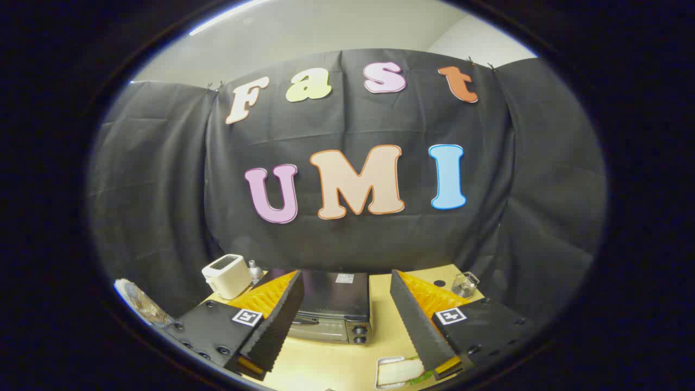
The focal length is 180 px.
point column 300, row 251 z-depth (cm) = 77.8
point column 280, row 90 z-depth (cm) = 66.0
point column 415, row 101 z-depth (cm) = 59.9
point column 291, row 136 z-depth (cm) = 68.9
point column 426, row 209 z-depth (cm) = 67.6
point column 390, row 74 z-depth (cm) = 58.2
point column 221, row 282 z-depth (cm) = 47.1
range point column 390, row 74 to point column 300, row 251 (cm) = 103.2
